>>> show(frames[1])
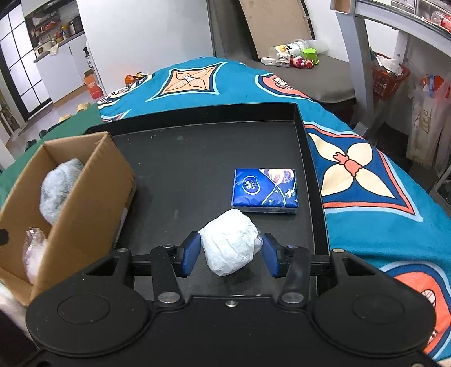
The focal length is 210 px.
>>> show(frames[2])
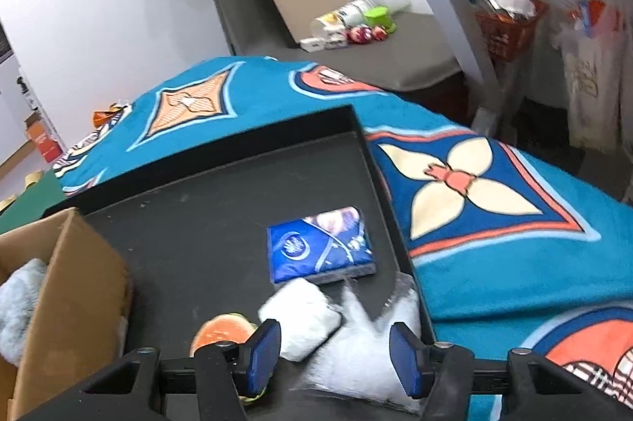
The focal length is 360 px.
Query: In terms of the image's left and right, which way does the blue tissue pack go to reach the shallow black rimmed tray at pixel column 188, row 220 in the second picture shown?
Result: Left.
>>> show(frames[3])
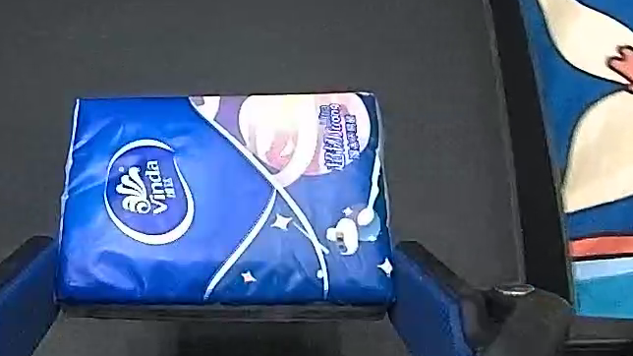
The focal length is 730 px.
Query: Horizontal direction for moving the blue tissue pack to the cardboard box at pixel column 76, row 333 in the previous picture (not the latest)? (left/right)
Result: Left.
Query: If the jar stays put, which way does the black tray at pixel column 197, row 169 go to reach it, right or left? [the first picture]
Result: Right.
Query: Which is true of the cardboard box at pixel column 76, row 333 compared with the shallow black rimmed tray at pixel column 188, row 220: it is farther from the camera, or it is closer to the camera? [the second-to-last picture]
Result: Closer.
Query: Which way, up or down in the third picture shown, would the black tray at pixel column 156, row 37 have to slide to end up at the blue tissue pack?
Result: Down.
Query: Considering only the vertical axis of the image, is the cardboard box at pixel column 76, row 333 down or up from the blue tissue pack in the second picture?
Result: Down.
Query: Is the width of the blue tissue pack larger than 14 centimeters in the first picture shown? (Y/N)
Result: N.
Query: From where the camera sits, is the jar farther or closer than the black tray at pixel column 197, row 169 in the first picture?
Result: Farther.
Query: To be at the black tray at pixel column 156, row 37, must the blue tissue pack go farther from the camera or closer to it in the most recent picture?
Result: Farther.
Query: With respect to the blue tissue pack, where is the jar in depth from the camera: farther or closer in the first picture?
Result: Farther.
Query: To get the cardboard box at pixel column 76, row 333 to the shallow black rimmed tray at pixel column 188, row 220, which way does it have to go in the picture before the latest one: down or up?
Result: Up.
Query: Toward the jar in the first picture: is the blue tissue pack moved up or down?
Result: Up.
